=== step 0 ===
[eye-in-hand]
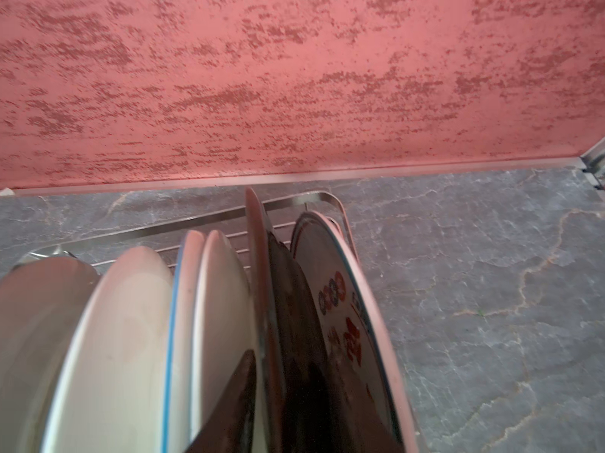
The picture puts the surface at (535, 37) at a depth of 0.262 m.
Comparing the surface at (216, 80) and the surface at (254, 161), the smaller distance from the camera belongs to the surface at (216, 80).
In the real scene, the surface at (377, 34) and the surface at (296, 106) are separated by 0.108 m, point to point.
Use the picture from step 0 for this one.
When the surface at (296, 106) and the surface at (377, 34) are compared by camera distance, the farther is the surface at (296, 106).
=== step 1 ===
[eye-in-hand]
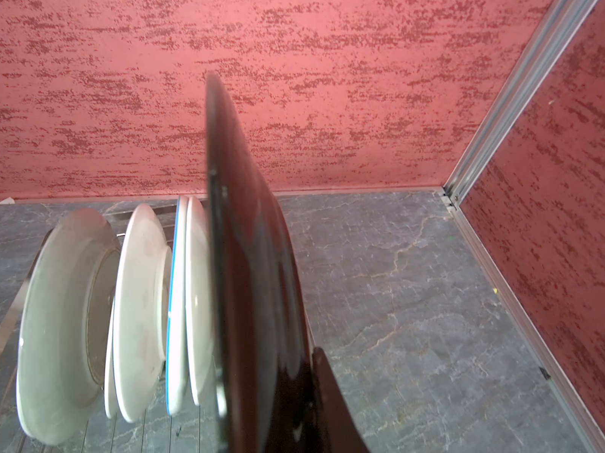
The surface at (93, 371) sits 0.215 m from the camera.
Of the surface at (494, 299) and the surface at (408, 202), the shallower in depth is the surface at (494, 299).
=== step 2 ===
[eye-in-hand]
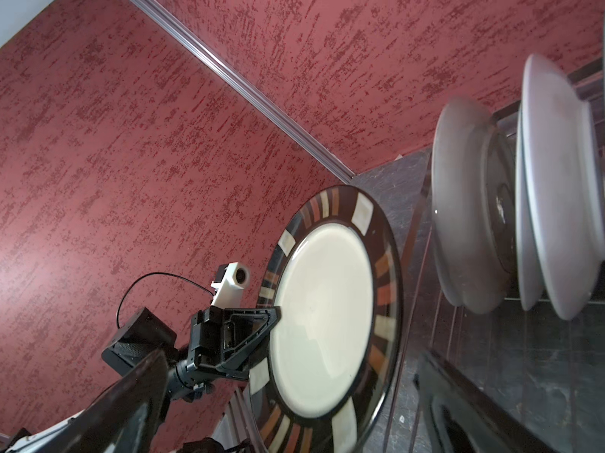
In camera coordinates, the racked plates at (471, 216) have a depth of 0.208 m.
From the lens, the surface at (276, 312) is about 0.297 m away.
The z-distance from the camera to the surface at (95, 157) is 0.630 m.
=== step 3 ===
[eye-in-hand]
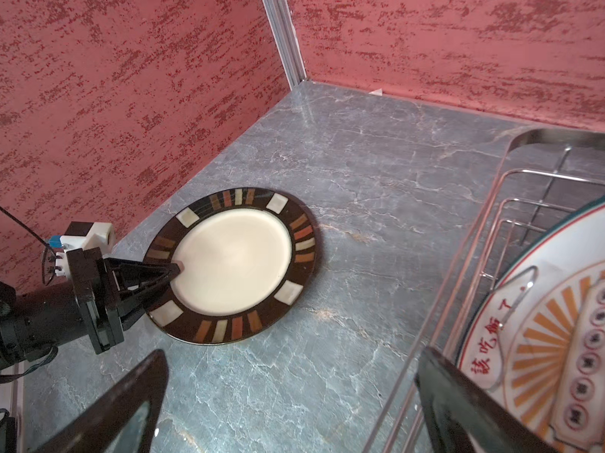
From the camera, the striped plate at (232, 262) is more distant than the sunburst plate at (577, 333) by 0.183 m.
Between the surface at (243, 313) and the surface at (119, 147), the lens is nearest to the surface at (243, 313).
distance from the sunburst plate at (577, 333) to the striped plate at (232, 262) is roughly 0.306 m
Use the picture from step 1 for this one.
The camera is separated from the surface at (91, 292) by 0.211 m.
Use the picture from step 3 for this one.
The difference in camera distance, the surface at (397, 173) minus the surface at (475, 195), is 0.052 m.
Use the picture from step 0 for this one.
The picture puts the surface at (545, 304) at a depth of 0.294 m.
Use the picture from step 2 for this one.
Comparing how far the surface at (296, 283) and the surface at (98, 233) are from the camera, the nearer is the surface at (296, 283).
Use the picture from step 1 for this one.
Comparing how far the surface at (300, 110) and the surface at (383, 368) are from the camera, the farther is the surface at (300, 110).
